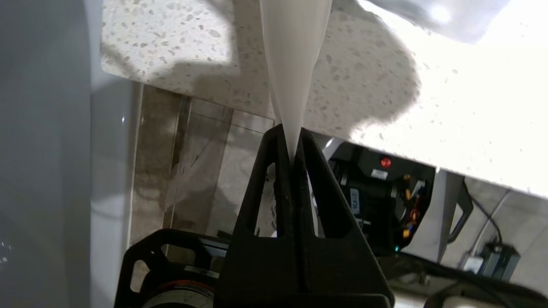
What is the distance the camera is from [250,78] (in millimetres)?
215

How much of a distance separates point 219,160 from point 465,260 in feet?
3.29

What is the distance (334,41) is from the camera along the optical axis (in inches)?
7.95

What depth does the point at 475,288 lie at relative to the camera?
14.30 inches

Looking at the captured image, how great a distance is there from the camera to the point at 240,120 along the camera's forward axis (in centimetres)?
117.0

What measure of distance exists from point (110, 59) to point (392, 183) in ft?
2.93

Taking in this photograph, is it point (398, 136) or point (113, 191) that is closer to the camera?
point (398, 136)

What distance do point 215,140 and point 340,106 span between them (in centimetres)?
101.8

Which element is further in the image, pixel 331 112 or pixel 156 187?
pixel 156 187

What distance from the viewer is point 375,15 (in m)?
0.19

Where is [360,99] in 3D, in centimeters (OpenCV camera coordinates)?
(5.6, -3.5, 21.5)

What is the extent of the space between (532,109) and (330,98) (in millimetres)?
123

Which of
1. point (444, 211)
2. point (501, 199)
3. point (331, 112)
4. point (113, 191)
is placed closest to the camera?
point (331, 112)

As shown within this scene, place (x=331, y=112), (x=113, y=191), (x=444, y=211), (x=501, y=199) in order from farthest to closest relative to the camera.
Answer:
(x=501, y=199)
(x=444, y=211)
(x=113, y=191)
(x=331, y=112)

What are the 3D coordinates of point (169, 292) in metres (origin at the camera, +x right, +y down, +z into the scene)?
(-0.090, 0.118, 0.278)

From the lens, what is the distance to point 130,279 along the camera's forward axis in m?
0.31

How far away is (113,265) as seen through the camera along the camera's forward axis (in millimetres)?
632

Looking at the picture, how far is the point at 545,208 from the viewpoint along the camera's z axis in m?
1.19

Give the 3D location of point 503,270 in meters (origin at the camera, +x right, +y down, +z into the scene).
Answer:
(0.829, 0.421, 1.216)

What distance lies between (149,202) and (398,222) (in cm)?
76.2

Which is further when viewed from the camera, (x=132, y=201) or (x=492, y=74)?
(x=132, y=201)

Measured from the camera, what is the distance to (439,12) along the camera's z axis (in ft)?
0.59

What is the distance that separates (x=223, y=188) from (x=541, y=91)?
1145mm
